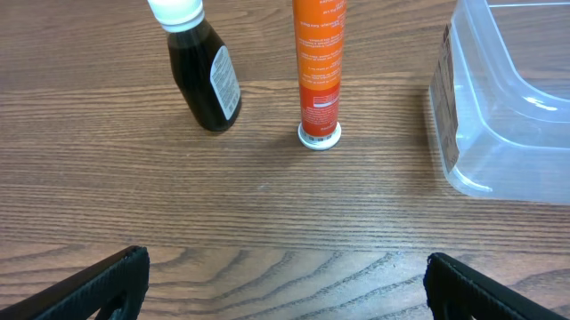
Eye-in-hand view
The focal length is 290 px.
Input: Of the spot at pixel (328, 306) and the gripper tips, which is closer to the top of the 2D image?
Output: the gripper tips
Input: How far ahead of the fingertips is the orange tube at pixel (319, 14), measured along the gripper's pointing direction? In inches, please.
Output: 3.3 inches
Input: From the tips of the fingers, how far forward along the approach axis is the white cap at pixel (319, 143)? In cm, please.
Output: 13.7 centimetres
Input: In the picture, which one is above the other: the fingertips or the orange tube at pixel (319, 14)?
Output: the orange tube at pixel (319, 14)
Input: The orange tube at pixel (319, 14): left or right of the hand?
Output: right
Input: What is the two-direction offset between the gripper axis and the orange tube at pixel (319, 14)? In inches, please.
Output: 0.6 inches right, 2.9 inches up
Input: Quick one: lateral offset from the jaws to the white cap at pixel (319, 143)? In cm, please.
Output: 2.6 centimetres right
